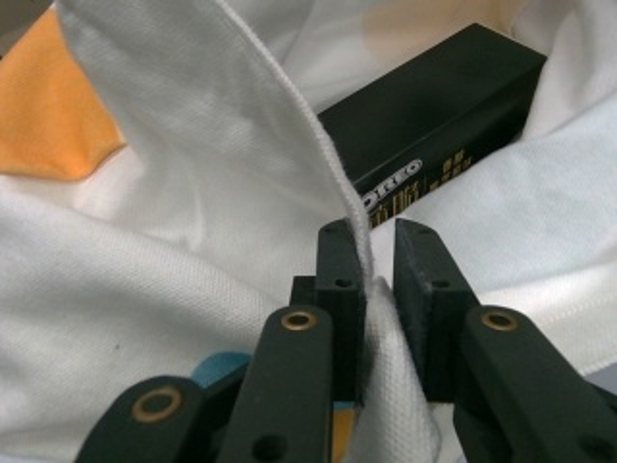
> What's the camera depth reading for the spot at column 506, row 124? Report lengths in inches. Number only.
8.4
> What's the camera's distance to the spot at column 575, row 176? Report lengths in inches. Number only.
6.3
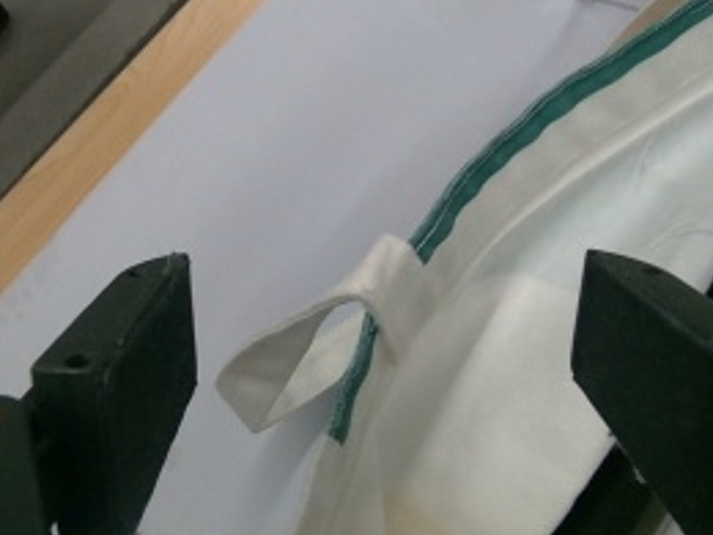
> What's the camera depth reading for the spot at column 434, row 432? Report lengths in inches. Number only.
7.7
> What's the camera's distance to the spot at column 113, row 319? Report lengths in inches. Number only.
3.0
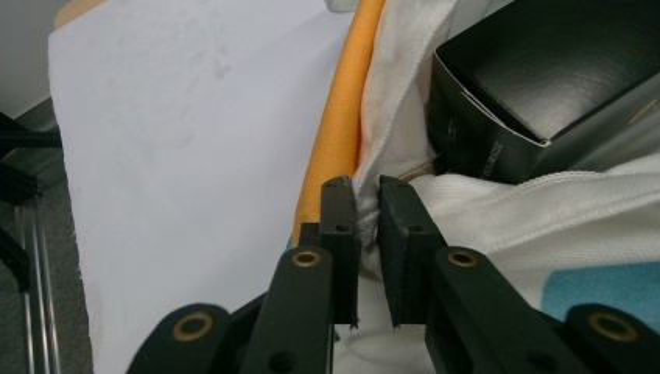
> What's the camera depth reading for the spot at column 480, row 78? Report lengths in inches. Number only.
4.2
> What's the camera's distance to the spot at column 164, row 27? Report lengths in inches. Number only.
10.5
